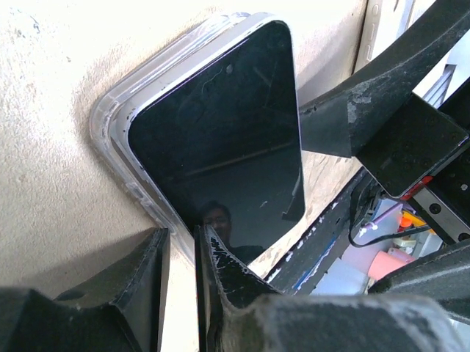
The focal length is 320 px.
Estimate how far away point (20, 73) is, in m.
0.09
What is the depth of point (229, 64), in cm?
10.5
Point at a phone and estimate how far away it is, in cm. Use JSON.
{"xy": [197, 135], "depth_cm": 11.3}
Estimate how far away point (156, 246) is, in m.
0.11
